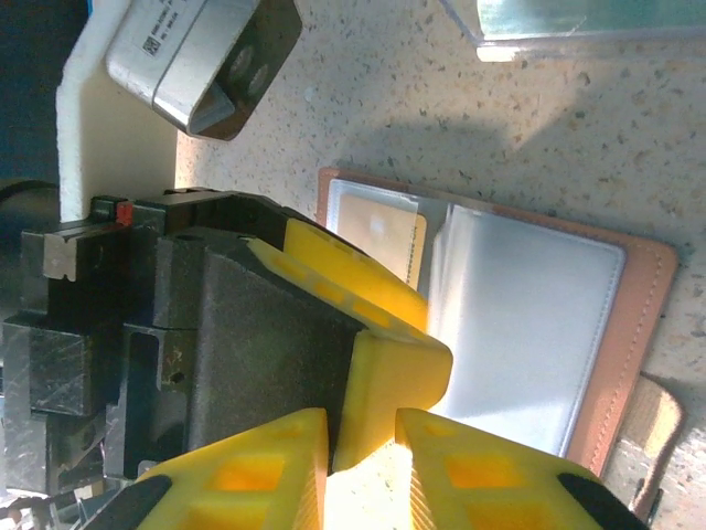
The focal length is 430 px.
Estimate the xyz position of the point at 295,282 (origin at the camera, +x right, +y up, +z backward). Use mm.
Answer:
(-13, -3, -97)

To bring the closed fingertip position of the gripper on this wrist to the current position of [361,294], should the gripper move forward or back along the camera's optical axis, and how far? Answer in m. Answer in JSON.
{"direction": "forward", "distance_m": 0.061}

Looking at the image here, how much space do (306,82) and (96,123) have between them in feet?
0.492

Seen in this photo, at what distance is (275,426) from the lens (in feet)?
0.263

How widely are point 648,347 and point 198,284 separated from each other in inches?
5.01

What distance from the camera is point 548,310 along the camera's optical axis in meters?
0.141

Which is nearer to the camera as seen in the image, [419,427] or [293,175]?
[419,427]

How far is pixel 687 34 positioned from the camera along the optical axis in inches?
4.42

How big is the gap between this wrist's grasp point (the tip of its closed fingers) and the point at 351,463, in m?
0.009

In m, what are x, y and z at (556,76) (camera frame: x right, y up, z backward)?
(0.065, 0.062, -0.138)

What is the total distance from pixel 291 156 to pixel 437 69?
10.8 cm

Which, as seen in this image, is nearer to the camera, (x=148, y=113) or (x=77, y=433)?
(x=77, y=433)

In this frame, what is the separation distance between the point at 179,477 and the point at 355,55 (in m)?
0.194

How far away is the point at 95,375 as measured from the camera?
0.296 feet

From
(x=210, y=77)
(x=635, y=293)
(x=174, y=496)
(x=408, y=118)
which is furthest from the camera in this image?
(x=408, y=118)

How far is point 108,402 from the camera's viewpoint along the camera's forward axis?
9.6cm

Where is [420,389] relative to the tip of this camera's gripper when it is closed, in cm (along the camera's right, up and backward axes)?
(1.5, 0.5, -1.4)

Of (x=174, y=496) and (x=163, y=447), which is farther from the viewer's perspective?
(x=163, y=447)

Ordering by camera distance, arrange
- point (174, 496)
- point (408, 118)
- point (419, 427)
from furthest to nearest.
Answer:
point (408, 118) → point (419, 427) → point (174, 496)

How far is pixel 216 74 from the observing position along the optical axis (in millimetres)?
100

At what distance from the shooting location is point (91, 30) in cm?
9.7

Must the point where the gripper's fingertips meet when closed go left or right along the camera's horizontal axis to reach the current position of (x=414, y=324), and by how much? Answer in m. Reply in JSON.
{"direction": "right", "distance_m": 0.020}

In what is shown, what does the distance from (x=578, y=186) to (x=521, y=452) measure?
0.325ft

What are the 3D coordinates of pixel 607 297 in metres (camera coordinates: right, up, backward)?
(0.075, -0.008, -0.128)

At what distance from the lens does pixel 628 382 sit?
128 mm

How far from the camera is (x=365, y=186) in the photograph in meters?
0.197

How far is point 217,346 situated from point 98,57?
0.233 feet
